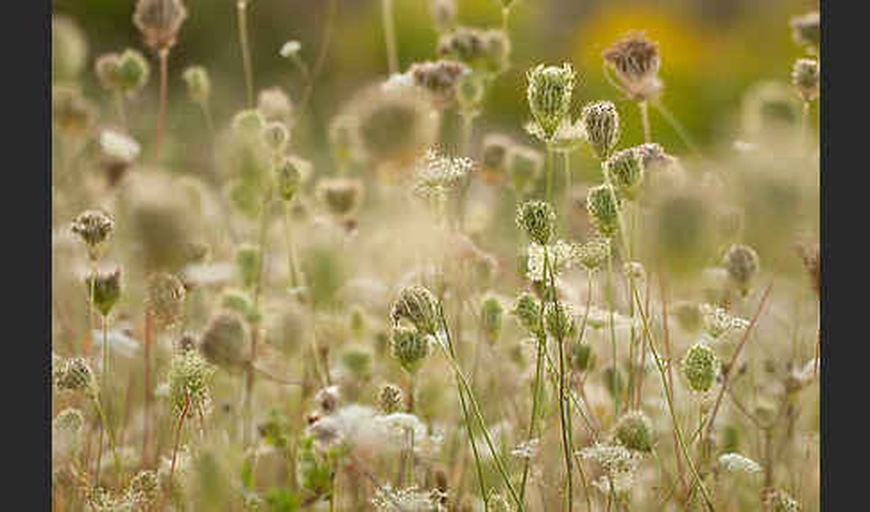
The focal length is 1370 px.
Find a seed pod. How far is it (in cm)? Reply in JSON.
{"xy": [550, 95], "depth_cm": 95.6}
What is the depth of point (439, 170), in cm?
97.2
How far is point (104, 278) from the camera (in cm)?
104.8
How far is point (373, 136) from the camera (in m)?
1.064
